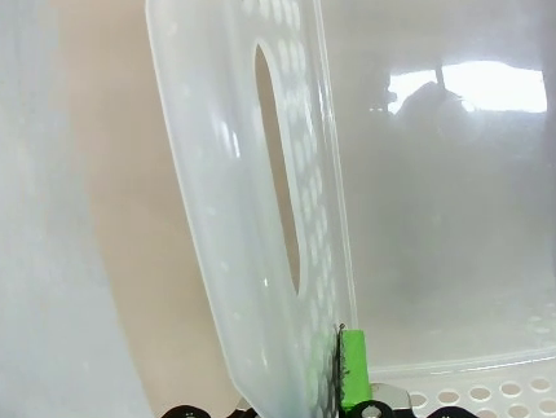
Distance of the spot at pixel (106,99) from the lens?
Answer: 17.3 cm.
i need the depth for the spot at pixel (338,216)
Answer: 16.7 cm.
please estimate depth for the spot at pixel (388,136)
Answer: 15.4 cm.
